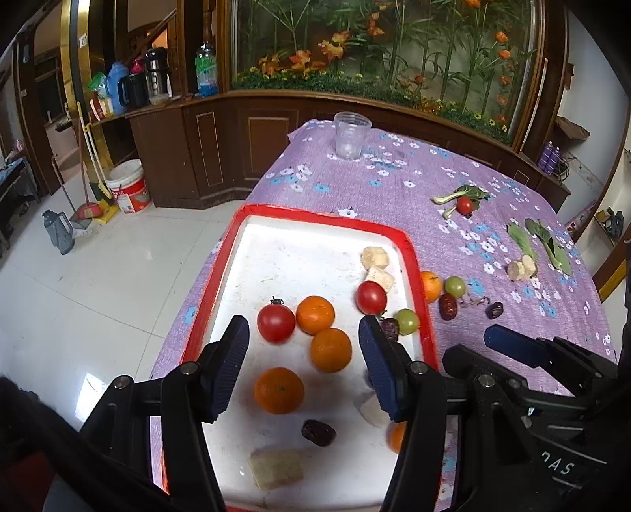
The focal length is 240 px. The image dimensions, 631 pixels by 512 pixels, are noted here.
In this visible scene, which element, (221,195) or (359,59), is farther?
(221,195)

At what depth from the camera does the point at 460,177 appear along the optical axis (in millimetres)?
485

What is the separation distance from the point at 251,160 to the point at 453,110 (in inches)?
49.70

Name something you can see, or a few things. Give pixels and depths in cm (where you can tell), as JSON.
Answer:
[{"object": "white-and-red bucket", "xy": [128, 185], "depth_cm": 129.4}, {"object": "red-rimmed white tray", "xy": [314, 218], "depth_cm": 28.2}, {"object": "glossy white tile floor", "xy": [99, 284], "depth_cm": 107.0}, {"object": "grey kettle", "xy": [59, 232]}]

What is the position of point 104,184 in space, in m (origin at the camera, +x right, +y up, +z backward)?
(-1.541, 0.572, -1.349)

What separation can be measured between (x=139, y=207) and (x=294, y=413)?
182.8 cm

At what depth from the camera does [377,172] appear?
437mm

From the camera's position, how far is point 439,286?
0.24 metres

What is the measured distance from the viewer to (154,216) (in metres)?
1.46

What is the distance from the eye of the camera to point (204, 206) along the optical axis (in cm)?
150.8

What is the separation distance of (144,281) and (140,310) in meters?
0.18

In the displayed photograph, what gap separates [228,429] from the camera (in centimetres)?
14.8

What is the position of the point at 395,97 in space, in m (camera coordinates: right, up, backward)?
(0.497, 0.868, -1.028)

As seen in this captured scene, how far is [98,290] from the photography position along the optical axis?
1041 millimetres

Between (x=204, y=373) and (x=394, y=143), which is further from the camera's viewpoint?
(x=394, y=143)

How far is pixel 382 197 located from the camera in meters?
0.38

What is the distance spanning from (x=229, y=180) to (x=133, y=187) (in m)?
0.70

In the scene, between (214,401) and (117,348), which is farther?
(117,348)
